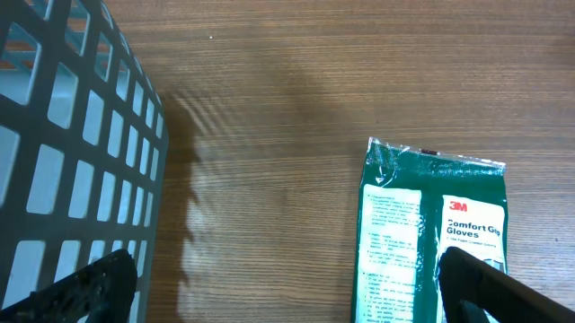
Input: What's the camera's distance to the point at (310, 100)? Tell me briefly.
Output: 31 cm.
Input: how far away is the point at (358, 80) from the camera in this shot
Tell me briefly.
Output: Roughly 31 cm from the viewpoint.
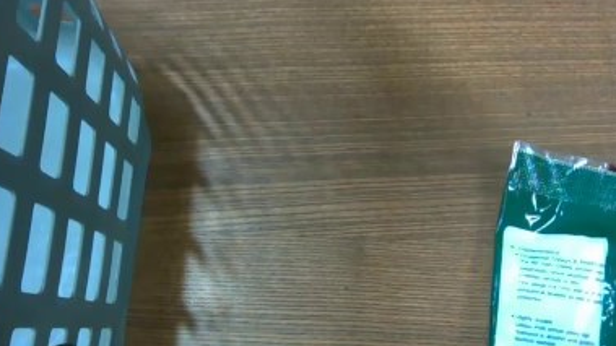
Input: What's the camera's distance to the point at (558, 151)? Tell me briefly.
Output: 28 cm.
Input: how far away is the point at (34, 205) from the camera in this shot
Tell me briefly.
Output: Roughly 18 cm from the viewpoint.
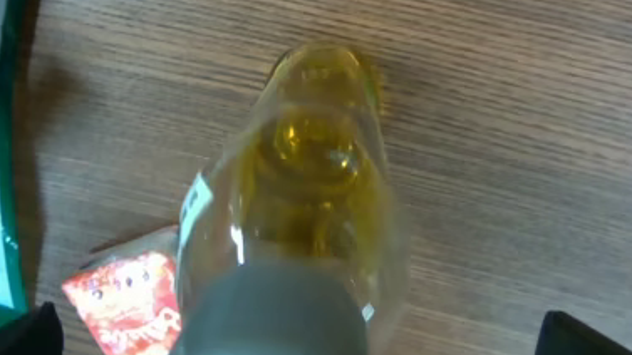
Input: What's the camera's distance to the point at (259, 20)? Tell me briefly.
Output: 21 cm.
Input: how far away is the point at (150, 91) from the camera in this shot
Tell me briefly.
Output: Roughly 22 cm from the viewpoint.
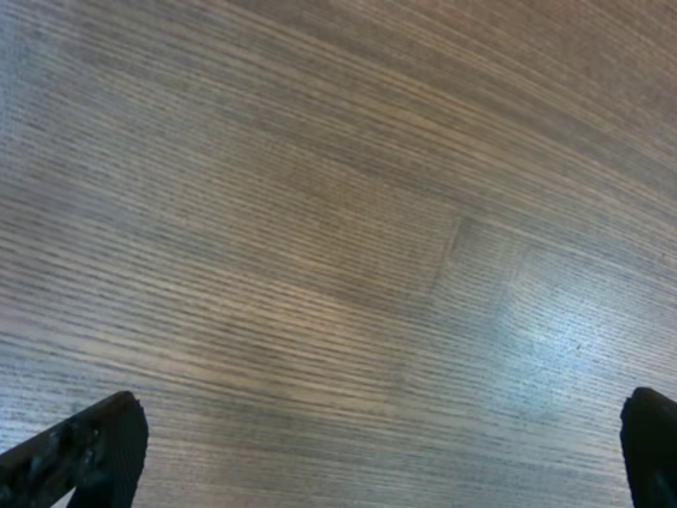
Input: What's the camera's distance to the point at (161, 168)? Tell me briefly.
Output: 17 cm.
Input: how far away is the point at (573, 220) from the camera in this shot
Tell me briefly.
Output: Roughly 21 cm from the viewpoint.
